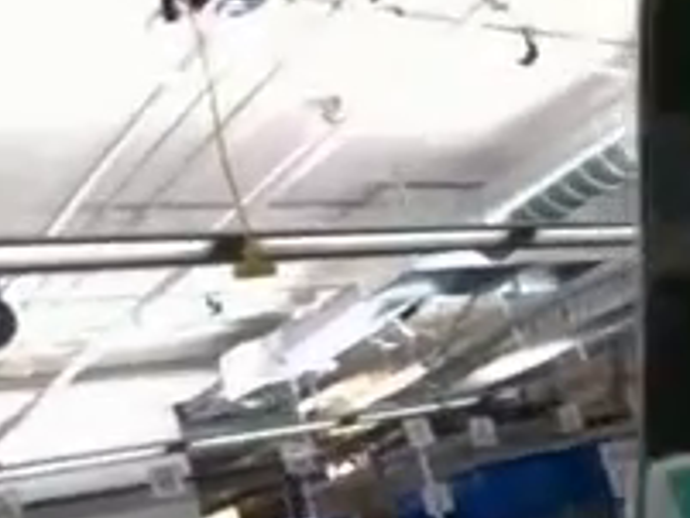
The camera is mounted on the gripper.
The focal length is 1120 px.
The surface at (245, 46) and the surface at (550, 162): which of them is farther from the lens? Reply in plain English.
Of the surface at (245, 46) and the surface at (550, 162), the more remote from the camera is the surface at (550, 162).

Work out how far the surface at (550, 162) is from the surface at (245, 46). Reply in plain English.
Measured in 3D, the distance from the surface at (550, 162) to the surface at (245, 46) is 159cm.

Depth of the surface at (173, 200) from the viewer? Reply in plain English.
Along the camera's viewing axis, the surface at (173, 200) is 425cm out.

Find the distance between the surface at (228, 379) and the surface at (214, 217). Reply in plain English.
The 3D distance between the surface at (228, 379) and the surface at (214, 217) comes to 74cm.

